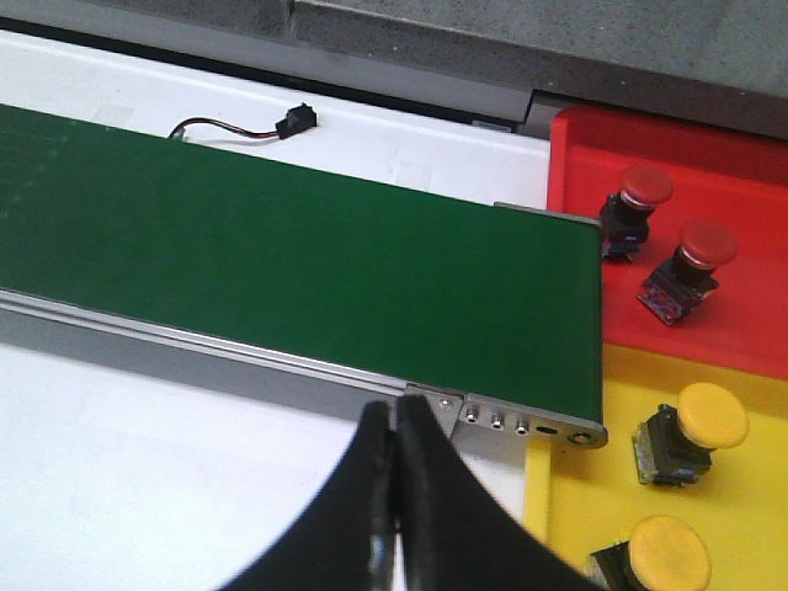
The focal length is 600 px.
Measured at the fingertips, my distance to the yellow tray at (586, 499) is 30.5 centimetres.
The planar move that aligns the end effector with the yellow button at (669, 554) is 12.7 centimetres to the right and 15.0 centimetres down.
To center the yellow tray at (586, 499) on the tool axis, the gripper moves 11.7 centimetres to the right and 18.8 centimetres down.
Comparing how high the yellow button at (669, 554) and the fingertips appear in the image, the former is lower.
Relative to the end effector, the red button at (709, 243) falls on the right.
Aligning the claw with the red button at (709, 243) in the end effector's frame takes 20.7 centimetres to the right and 4.8 centimetres down.
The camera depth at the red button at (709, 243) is 40.6 centimetres.
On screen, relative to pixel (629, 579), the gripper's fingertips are higher.
